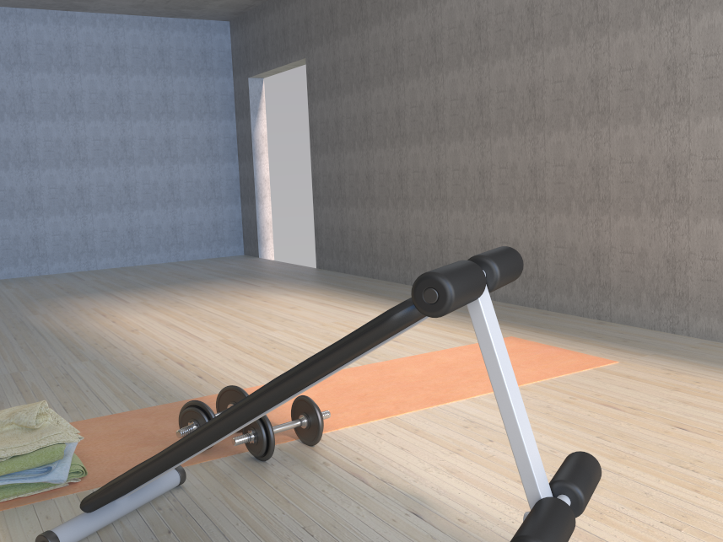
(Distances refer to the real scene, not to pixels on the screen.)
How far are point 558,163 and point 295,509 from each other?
3128 millimetres

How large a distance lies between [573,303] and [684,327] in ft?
2.50

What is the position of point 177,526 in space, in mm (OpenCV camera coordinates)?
(-496, 690, 2022)

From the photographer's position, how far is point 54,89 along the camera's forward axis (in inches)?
307

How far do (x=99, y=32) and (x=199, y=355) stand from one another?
17.7 ft

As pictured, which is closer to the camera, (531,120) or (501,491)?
(501,491)

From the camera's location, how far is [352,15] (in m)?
6.40

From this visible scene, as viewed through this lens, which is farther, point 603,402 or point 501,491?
point 603,402

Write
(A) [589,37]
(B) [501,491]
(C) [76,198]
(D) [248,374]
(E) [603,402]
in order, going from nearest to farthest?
(B) [501,491] → (E) [603,402] → (D) [248,374] → (A) [589,37] → (C) [76,198]

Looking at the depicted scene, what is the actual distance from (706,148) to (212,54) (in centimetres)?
631

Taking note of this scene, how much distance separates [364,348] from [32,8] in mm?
7570

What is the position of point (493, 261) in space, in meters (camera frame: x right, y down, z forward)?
(0.27, -0.02, 1.51)

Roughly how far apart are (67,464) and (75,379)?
4.48 feet

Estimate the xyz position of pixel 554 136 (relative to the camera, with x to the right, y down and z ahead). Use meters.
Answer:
(1.18, -0.82, 4.57)

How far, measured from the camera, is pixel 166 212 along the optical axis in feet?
28.0

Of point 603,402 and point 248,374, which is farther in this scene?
point 248,374

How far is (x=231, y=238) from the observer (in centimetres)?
897

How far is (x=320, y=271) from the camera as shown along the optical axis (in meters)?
7.18

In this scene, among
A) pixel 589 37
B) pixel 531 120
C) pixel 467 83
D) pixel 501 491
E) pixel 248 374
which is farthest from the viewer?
pixel 467 83

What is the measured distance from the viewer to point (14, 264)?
7.76 m

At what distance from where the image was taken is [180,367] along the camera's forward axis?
12.2 feet

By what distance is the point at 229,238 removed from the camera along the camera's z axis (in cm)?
896

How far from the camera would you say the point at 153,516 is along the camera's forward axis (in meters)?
2.09
